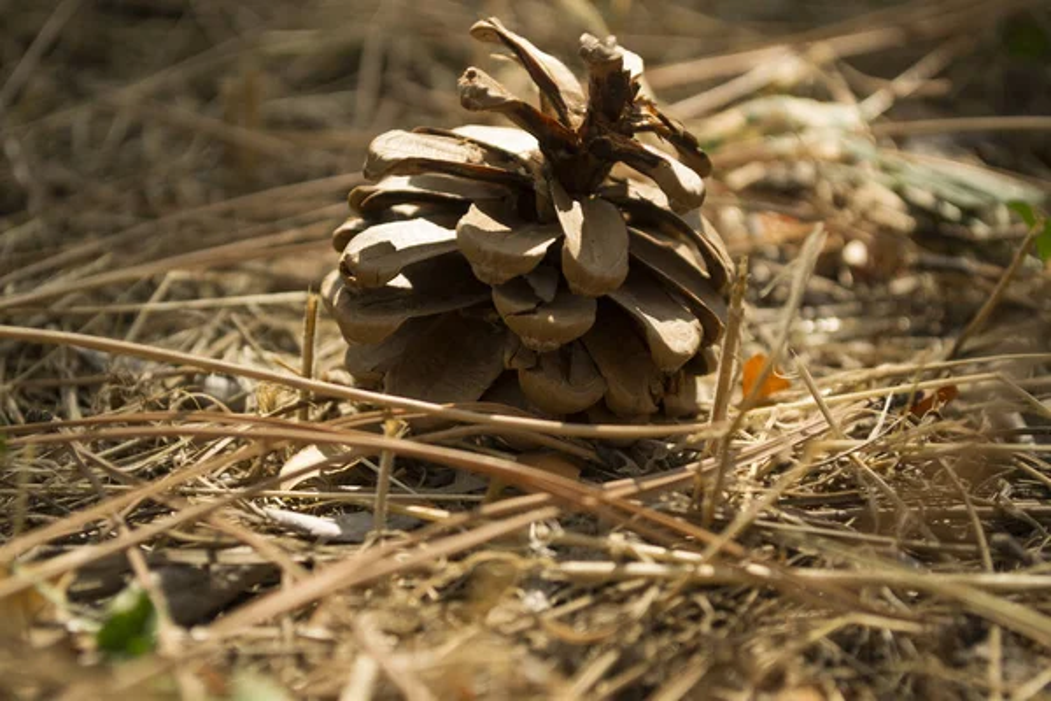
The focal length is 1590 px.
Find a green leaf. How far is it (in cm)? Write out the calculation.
Pixel: (128, 624)
Opposite edges: (116, 656), (142, 591)
Apparent size = √((142 - 116)² + (656 - 591)²) = 70 px
Real size ≈ 1.1 cm
Distance = focal length × real size / apparent size = 1590 × 1.1 / 70 = 25.0 cm
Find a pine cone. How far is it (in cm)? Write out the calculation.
Pixel: (535, 247)
Opposite edges: (324, 286), (703, 219)
Apparent size = √((703 - 324)² + (286 - 219)²) = 385 px
Real size ≈ 7.3 cm
Distance = focal length × real size / apparent size = 1590 × 7.3 / 385 = 30.1 cm
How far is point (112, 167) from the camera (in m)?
0.44
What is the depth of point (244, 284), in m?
0.39
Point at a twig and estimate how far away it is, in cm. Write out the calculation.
Pixel: (994, 295)
Opposite edges: (950, 360), (1039, 228)
Apparent size = √((1039 - 950)² + (360 - 228)²) = 159 px
Real size ≈ 3.3 cm
Distance = focal length × real size / apparent size = 1590 × 3.3 / 159 = 33.0 cm
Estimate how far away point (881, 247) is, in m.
0.40
